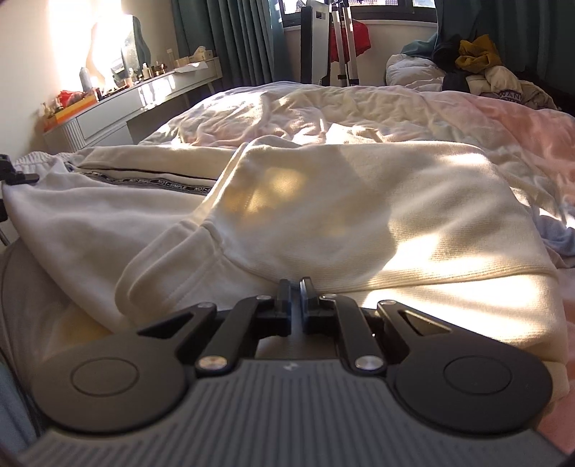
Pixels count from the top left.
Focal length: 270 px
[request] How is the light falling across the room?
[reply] Warm, bright light falls on parts of the scene while other areas stay in soft shadow.
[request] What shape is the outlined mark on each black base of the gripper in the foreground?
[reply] oval
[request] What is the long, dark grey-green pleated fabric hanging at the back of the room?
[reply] a curtain
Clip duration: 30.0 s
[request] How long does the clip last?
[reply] 30.0 seconds
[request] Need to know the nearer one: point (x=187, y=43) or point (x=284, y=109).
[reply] point (x=284, y=109)
